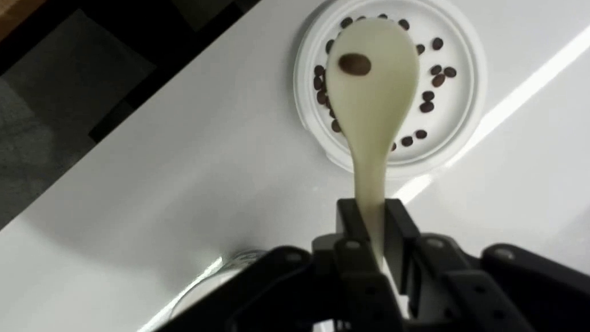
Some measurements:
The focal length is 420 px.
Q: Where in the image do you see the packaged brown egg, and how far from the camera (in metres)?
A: can't see any packaged brown egg
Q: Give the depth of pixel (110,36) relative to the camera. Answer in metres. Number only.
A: 1.223
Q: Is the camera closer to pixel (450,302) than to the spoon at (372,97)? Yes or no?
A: yes
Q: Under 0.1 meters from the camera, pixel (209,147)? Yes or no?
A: no
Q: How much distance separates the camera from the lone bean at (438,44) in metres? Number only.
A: 0.332
